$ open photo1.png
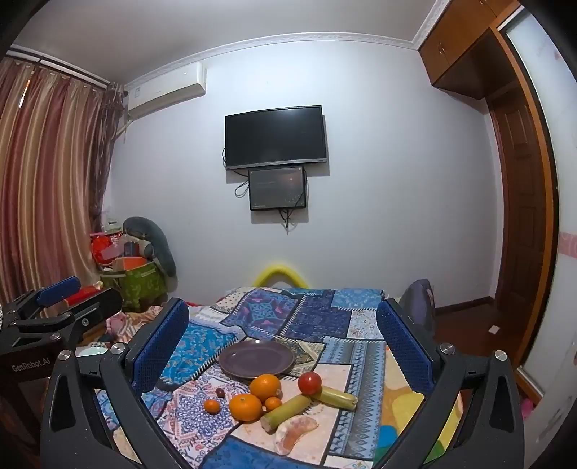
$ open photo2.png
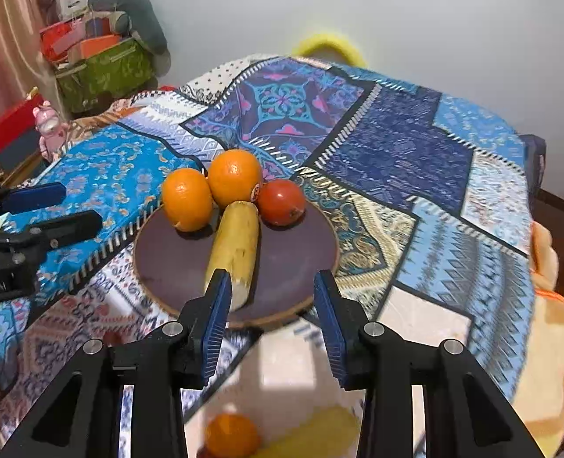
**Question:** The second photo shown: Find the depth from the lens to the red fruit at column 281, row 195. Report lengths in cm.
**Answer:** 26.7

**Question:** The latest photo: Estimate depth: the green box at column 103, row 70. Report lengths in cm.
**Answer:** 94.9

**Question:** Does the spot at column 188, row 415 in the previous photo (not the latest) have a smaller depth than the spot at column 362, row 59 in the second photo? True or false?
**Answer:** True.

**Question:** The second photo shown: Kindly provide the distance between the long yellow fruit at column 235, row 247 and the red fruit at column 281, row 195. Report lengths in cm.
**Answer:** 8.0

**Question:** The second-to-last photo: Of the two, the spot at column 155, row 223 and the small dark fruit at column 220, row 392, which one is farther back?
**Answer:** spot at column 155, row 223

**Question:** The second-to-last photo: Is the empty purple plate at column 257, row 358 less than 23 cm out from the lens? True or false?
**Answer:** False.

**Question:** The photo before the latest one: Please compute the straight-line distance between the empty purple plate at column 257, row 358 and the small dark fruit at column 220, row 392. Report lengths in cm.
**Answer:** 16.5

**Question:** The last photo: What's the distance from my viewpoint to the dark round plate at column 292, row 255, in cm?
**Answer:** 25.5

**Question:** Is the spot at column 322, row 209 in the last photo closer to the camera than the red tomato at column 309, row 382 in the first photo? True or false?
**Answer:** True.

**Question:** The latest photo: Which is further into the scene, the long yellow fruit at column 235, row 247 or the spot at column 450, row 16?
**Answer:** spot at column 450, row 16

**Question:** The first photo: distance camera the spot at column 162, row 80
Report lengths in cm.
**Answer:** 142.6

